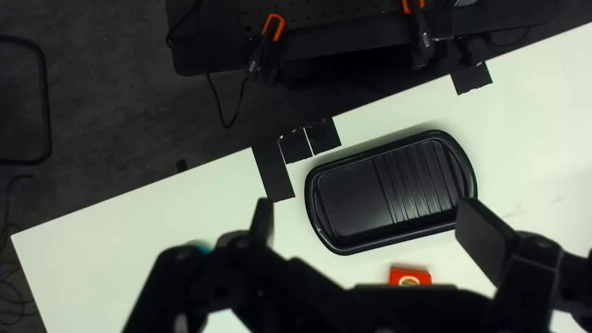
### Give me the range from the camera to the surface at x=555, y=56. Answer in a sentence.
From where the picture was taken, the surface at x=555, y=56 is about 48.2 cm away.

### Give me the range from the camera to the surface at x=101, y=301. Answer in a sentence.
From where the picture was taken, the surface at x=101, y=301 is about 72.4 cm away.

### Give me the range from the camera to the surface at x=560, y=163. Answer in a sentence.
From where the picture was taken, the surface at x=560, y=163 is about 49.7 cm away.

### Give me the range from the camera to the surface at x=113, y=24. Answer in a sentence.
From where the picture was taken, the surface at x=113, y=24 is about 153.7 cm away.

### Give me the range from the camera to the surface at x=92, y=72. Answer in a sentence.
From where the picture was taken, the surface at x=92, y=72 is about 158.9 cm away.

